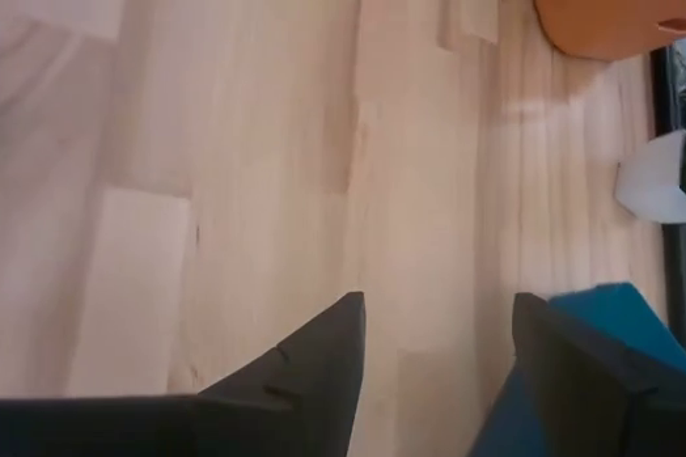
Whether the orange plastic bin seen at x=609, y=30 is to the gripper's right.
yes
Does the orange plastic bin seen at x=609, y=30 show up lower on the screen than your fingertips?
No.
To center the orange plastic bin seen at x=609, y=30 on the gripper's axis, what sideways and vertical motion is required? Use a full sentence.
The in-plane displacement from the gripper axis to the orange plastic bin seen at x=609, y=30 amounts to 18.2 cm to the right and 10.0 cm up.
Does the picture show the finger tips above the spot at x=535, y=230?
No.
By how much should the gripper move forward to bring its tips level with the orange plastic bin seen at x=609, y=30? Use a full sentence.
Counting only the direction the gripper points, the orange plastic bin seen at x=609, y=30 is ahead of the jaw tips by 34.0 cm.
